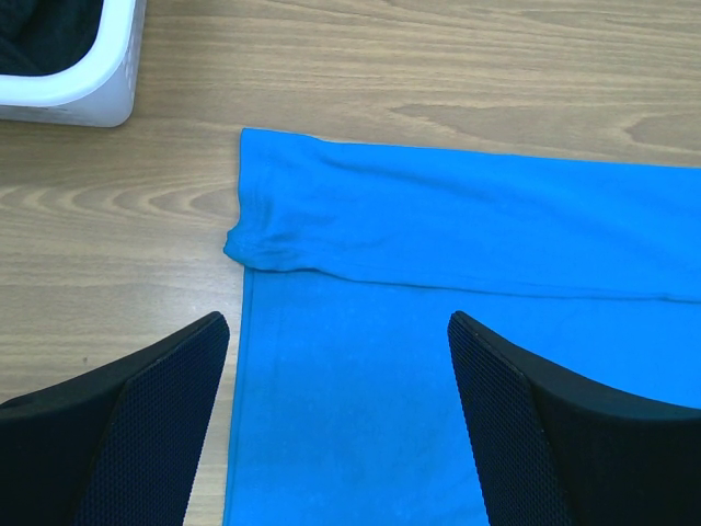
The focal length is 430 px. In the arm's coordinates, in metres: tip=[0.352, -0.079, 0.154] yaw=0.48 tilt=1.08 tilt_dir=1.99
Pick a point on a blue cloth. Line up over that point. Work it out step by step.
Blue cloth: pixel (364, 243)
Spot straight below the gripper: (322, 332)
Error right in the picture ≈ 0.028 m
Error up in the picture ≈ 0.061 m
Picture right, in the arm's axes = (cos(yaw), sin(yaw)) = (cos(0.48), sin(0.48)) = (0.887, 0.462)
Picture up, in the arm's axes = (-sin(yaw), cos(yaw)) = (-0.462, 0.887)
Move = error right * picture right + error up * picture up = 0.028 * (0.887, 0.462) + 0.061 * (-0.462, 0.887) = (-0.003, 0.067) m
New position = tip + move = (0.352, -0.079) + (-0.003, 0.067) = (0.349, -0.012) m
Distance to move = sqrt((-0.003)^2 + 0.067^2) = 0.067 m
Lined up before the move (within 0.02 m)? 0.067 >= 0.02, so no
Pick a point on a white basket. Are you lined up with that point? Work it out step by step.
White basket: pixel (91, 87)
Spot straight below the gripper: (322, 332)
Error right in the picture ≈ -0.109 m
Error up in the picture ≈ 0.104 m
Picture right, in the arm's axes = (cos(yaw), sin(yaw)) = (cos(0.48), sin(0.48)) = (0.887, 0.462)
Picture up, in the arm's axes = (-sin(yaw), cos(yaw)) = (-0.462, 0.887)
Move = error right * picture right + error up * picture up = -0.109 * (0.887, 0.462) + 0.104 * (-0.462, 0.887) = (-0.145, 0.042) m
New position = tip + move = (0.352, -0.079) + (-0.145, 0.042) = (0.207, -0.037) m
Distance to move = sqrt((-0.145)^2 + 0.042^2) = 0.151 m
Lined up (within 0.02 m)? 0.151 >= 0.02, so no
